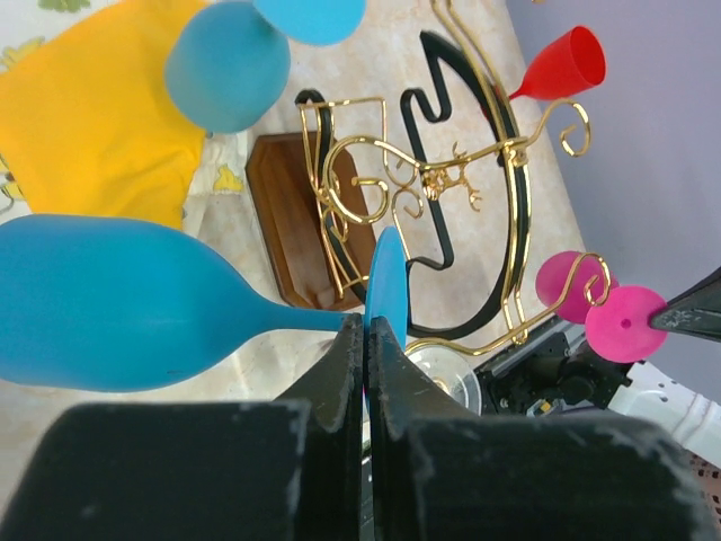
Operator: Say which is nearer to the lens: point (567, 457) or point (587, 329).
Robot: Point (567, 457)
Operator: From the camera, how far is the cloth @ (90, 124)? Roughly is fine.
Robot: About 370 mm
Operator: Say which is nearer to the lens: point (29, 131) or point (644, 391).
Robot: Point (29, 131)
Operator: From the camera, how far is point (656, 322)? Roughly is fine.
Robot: About 397 mm
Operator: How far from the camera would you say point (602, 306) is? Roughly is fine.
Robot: About 402 mm
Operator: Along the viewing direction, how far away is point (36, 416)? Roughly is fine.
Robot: About 359 mm
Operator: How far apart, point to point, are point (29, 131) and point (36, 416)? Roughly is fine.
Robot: About 232 mm
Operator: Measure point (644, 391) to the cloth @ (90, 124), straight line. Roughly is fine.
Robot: About 652 mm
